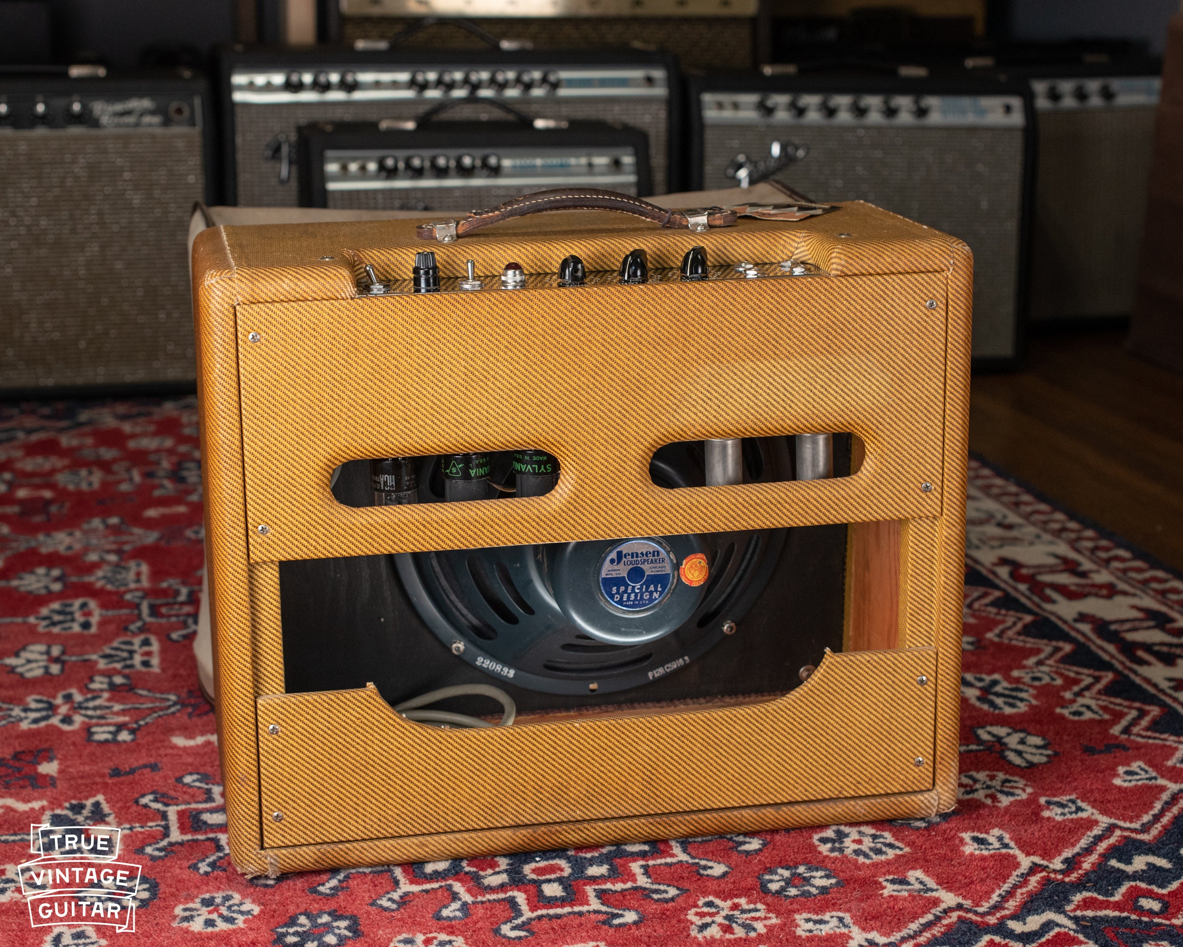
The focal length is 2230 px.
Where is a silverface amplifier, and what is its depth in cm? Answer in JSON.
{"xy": [419, 88], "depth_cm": 291.1}
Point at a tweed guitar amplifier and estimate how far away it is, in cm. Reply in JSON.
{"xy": [578, 526], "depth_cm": 151.3}
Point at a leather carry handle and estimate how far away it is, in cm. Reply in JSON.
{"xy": [574, 204], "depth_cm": 153.8}
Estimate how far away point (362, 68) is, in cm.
289.7
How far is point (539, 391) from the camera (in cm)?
148.9
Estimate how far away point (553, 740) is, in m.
1.560
